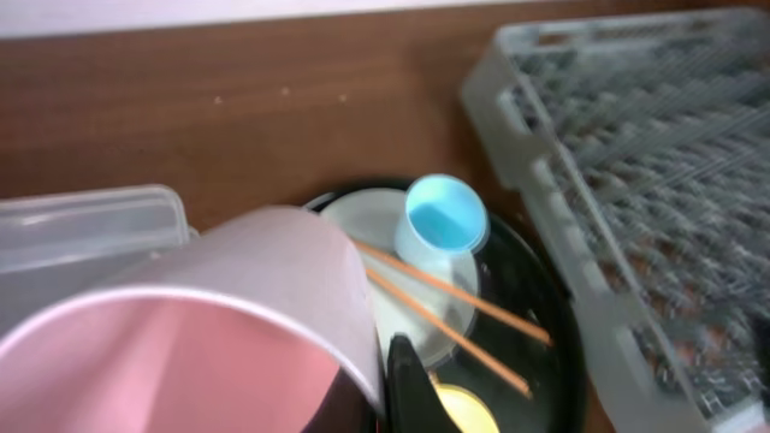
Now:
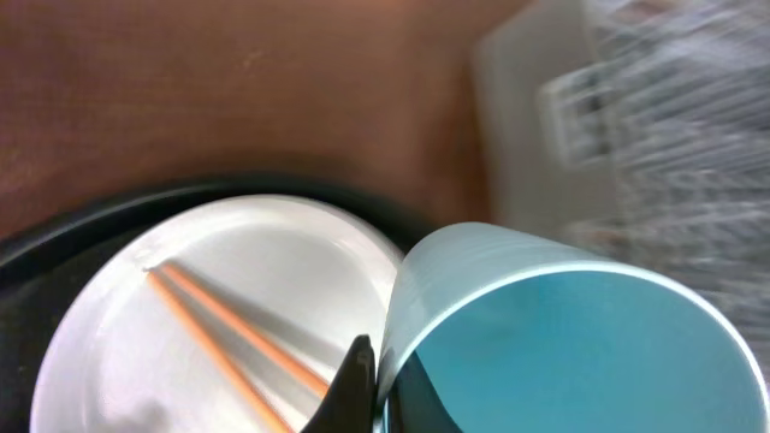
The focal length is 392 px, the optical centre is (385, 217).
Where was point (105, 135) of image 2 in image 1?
[272, 180]
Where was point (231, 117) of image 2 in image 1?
[326, 157]
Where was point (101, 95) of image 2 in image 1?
[265, 163]
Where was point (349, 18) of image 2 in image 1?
[373, 88]
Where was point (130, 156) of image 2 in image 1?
[285, 188]
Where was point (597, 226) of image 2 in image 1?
[545, 154]
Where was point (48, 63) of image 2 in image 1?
[241, 154]
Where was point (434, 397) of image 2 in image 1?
on the gripper
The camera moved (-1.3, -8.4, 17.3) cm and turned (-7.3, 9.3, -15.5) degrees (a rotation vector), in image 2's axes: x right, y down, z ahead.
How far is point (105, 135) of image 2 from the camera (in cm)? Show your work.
Match in image 1: (272, 180)
Lens distortion: small
Corrected for the turn = (272, 180) rotated by (7.3, -9.3, 15.5) degrees = (218, 84)
Parallax in x = 218 - 105 = 113 px
Pixels from centre = 218 - 385 = -167 px
Depth = (focal length × move right - pixels from centre × move ahead) / parallax = (392 × (-1.3) - (-167) × 17.3) / 113 = (-509.6 - (-2889.1)) / 113 = 2379.5 / 113 = 21.1 cm
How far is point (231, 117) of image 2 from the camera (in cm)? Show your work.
Match in image 1: (326, 157)
Lens distortion: small
Corrected for the turn = (326, 157) rotated by (7.3, -9.3, 15.5) degrees = (283, 78)
Parallax in x = 283 - 231 = 52 px
Pixels from centre = 283 - 385 = -102 px
Depth = (focal length × move right - pixels from centre × move ahead) / parallax = (392 × (-1.3) - (-102) × 17.3) / 52 = (-509.6 - (-1764.6)) / 52 = 1255 / 52 = 24.1 cm
